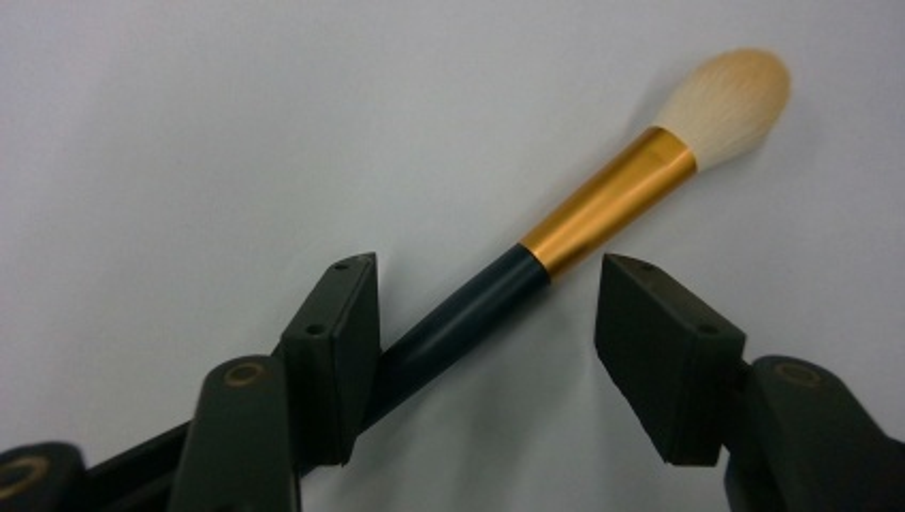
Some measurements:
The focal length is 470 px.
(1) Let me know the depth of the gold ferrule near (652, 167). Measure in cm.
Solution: 11.7 cm
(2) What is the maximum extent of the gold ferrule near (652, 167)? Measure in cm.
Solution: 4.8 cm
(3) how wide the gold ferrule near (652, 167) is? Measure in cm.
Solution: 1.4 cm
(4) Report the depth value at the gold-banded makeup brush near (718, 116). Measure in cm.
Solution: 11.9 cm
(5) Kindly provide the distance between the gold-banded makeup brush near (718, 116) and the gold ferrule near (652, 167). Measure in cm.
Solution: 2.3 cm
